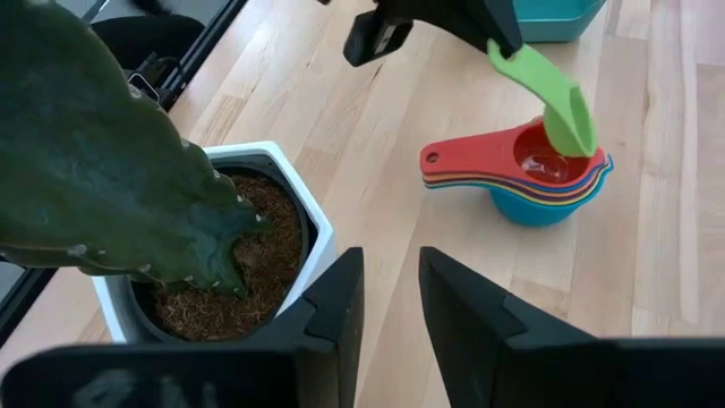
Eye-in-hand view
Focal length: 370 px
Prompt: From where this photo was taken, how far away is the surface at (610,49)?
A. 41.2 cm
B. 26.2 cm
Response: A.

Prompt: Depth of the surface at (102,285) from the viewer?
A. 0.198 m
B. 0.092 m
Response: A.

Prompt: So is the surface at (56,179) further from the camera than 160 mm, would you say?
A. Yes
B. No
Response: B.

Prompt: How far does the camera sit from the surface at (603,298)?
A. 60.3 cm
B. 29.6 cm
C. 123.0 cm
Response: B.

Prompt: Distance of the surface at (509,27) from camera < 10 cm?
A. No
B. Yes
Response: A.

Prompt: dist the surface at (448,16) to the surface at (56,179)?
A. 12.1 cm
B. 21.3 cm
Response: B.

